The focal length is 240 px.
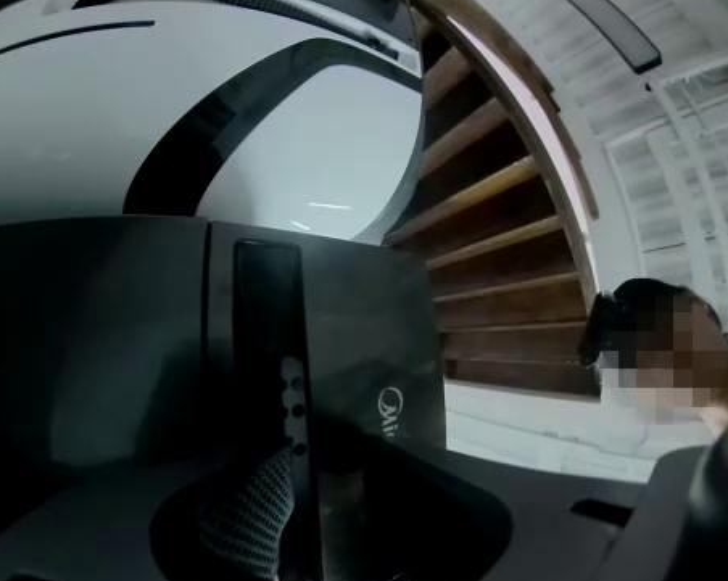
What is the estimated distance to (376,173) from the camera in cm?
40.2

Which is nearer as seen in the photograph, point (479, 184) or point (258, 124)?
point (258, 124)

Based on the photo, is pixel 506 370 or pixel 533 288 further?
pixel 506 370

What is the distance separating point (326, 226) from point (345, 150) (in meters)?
0.138

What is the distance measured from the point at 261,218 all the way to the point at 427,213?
1.380 meters

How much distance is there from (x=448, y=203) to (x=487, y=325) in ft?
2.950

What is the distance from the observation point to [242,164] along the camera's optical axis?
0.285 m

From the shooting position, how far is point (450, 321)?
1980 millimetres

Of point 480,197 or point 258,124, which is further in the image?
point 480,197

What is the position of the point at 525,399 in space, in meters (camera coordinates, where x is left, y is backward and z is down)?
(-1.169, -1.499, 0.744)

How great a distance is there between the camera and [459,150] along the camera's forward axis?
1.286 m

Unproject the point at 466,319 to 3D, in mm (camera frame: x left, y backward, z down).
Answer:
(-798, -1850, 215)

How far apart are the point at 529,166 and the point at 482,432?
6.205 feet

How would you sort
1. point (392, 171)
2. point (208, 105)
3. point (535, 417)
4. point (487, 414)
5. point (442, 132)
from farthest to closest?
point (487, 414) > point (535, 417) > point (442, 132) > point (392, 171) > point (208, 105)

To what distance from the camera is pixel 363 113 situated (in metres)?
0.357

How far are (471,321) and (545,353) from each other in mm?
574

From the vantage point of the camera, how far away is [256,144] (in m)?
0.283

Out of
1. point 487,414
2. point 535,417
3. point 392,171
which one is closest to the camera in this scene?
point 392,171

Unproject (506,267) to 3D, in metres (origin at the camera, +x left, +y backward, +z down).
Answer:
(-0.884, -1.440, -0.149)

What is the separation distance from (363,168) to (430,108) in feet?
4.209

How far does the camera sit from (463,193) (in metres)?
1.328

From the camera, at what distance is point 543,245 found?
4.098 feet

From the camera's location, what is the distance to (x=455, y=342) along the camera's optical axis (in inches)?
82.99
